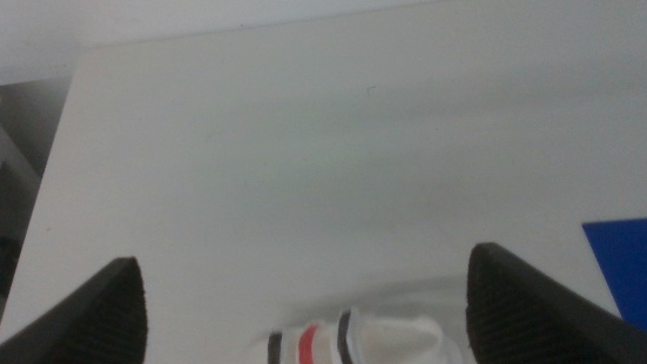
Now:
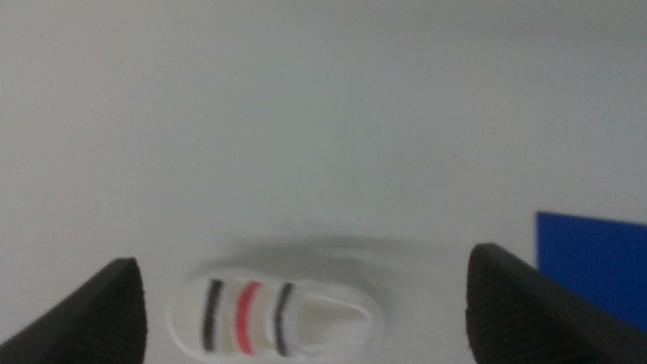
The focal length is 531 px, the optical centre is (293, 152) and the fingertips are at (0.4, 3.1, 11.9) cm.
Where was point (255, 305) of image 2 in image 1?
[317, 345]
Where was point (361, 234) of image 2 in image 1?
[413, 275]
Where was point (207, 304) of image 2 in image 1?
[270, 358]
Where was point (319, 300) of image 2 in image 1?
[382, 325]
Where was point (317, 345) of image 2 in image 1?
out of view
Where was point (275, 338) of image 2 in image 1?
[342, 363]
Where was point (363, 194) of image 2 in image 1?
[405, 240]
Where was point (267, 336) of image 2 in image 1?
out of view
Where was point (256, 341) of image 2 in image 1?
out of view
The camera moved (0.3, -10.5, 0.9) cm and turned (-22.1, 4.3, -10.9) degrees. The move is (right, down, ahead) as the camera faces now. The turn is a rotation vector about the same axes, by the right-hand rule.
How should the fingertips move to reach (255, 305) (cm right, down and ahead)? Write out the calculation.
In image 1: (317, 345)
Lens distortion: small
With the camera's turn undone = (317, 345) rotated by (22.1, -4.3, 10.9) degrees = (261, 131)
Parallax in y = 131 − 305 = -174 px
Pixels from centre = 131 − 152 = -21 px
Depth = (focal length × move down − pixels from centre × move ahead) ÷ parallax = (531 × (-10.5) − (-21) × 0.9) ÷ (-174) = (-5575.5 − (-18.9)) ÷ (-174) = -5556.6 ÷ (-174) = 31.9 cm
Right of the camera = (x − centre x) × depth ÷ focal length = (255 − 293) × 31.9 ÷ 531 = -2.3 cm
Down from the camera = (y − centre y) × depth ÷ focal length = (305 − 152) × 31.9 ÷ 531 = 9.2 cm
From the fingertips = (right, down, depth) − fingertips = (-2.3, 9.2, 31.9) − (0.4, 3.1, 11.9) = (-2.7, 6.1, 20.0) cm
Between the fingers? no
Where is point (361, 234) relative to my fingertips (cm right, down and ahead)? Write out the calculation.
In image 1: (413, 275)
Lens distortion: small
With the camera's turn undone = (413, 275) rotated by (22.1, -4.3, 10.9) degrees = (364, 84)
Parallax in y = 84 − 234 = -150 px
Pixels from centre = 84 − 152 = -68 px
Depth = (focal length × move down − pixels from centre × move ahead) ÷ parallax = (531 × (-10.5) − (-68) × 0.9) ÷ (-150) = (-5575.5 − (-61.2)) ÷ (-150) = -5514.3 ÷ (-150) = 36.8 cm
Right of the camera = (x − centre x) × depth ÷ focal length = (361 − 293) × 36.8 ÷ 531 = 4.7 cm
Down from the camera = (y − centre y) × depth ÷ focal length = (234 − 152) × 36.8 ÷ 531 = 5.7 cm
From the fingertips = (right, down, depth) − fingertips = (4.7, 5.7, 36.8) − (0.4, 3.1, 11.9) = (4.3, 2.6, 24.9) cm
Between the fingers? no
